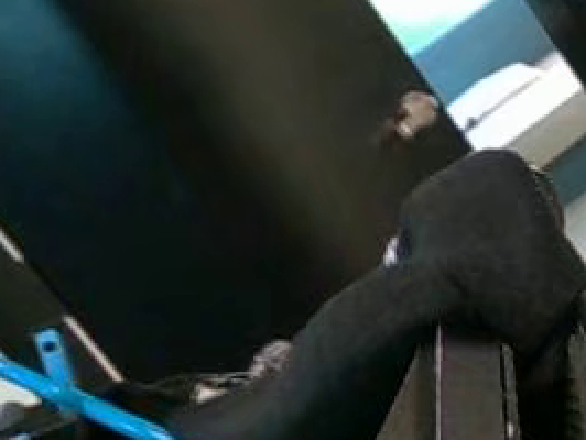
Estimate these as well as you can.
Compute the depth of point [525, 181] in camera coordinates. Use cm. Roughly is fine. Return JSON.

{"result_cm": 10}

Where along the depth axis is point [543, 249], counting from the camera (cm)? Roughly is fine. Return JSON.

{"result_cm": 9}

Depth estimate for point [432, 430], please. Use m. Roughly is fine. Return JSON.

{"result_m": 0.08}

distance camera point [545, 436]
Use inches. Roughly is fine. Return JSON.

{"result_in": 4}

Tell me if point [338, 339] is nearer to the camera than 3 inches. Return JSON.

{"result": false}

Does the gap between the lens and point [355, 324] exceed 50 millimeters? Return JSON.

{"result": true}

